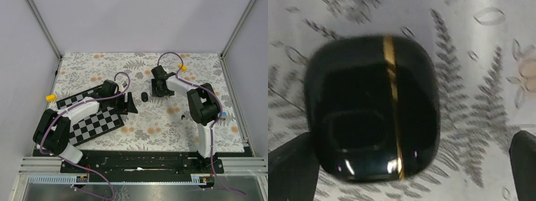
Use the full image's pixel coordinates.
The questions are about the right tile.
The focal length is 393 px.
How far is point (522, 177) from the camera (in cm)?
13.2
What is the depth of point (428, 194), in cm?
16.6
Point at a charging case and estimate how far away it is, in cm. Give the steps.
Pixel: (371, 108)
Opposite edges: (363, 36), (382, 180)
Size in the image = √((382 - 363)² + (180 - 36)²) = 145 px
True size ≈ 4.9 cm
Distance = focal length · true size / size in the image = 393 · 4.9 / 145 = 13.3 cm
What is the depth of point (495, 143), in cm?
16.0
